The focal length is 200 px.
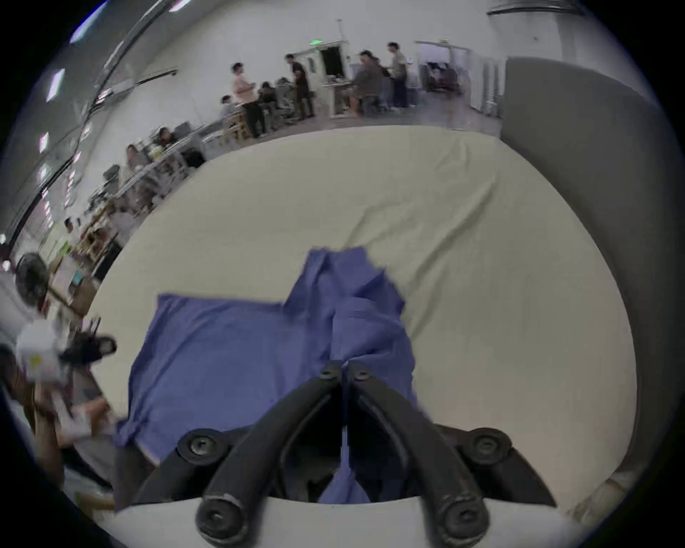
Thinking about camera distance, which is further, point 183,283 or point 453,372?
point 183,283

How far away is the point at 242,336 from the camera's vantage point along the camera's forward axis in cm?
28.7

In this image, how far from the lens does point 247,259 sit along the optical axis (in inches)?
15.56

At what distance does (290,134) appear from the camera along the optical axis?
301.2cm

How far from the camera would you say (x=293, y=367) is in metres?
0.244

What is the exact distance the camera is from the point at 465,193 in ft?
1.386

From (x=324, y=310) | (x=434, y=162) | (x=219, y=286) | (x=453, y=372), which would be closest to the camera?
(x=453, y=372)

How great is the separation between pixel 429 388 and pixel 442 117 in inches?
184.64

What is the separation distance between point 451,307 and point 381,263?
132 millimetres

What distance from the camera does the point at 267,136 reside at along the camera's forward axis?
10.911 ft

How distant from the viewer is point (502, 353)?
0.209m

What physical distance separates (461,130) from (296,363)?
1.254m

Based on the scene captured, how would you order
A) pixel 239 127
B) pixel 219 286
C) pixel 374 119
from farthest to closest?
pixel 239 127, pixel 374 119, pixel 219 286

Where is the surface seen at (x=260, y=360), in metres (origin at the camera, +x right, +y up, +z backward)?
(-0.116, -0.123, -0.258)

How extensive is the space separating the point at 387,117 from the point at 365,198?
150.77 inches

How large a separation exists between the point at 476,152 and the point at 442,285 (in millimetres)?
682

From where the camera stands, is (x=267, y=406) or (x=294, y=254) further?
(x=294, y=254)

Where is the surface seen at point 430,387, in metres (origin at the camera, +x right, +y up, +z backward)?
(0.107, -0.138, -0.208)

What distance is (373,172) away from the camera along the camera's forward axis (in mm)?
535

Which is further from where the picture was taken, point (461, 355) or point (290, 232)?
point (290, 232)

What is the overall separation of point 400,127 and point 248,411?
48.14 inches

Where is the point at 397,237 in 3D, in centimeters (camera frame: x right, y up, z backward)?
(10.3, 6.9, -36.4)

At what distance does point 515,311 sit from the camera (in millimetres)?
237
